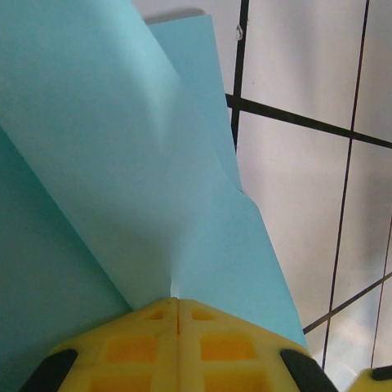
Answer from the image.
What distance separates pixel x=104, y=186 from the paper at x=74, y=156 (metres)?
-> 0.009 m
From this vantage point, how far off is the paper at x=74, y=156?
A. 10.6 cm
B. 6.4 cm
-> B
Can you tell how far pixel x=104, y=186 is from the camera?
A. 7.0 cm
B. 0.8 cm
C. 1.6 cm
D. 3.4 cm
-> A
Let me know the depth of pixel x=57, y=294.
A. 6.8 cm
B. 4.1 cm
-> A
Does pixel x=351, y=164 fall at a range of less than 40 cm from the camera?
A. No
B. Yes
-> B
